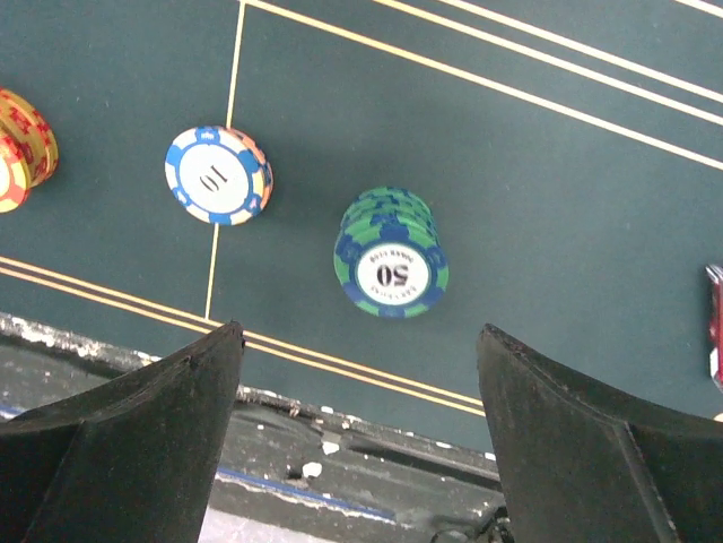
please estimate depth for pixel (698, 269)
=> 18.3 cm
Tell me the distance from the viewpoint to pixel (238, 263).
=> 21.0 cm
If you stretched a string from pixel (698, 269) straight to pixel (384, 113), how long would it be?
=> 14.6 cm
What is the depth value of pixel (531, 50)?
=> 14.6 cm
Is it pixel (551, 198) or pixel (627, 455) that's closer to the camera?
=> Pixel (627, 455)
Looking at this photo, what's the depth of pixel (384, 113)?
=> 16.3 cm
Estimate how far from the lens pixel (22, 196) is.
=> 17.1 cm
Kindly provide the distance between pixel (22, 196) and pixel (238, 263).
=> 8.8 cm
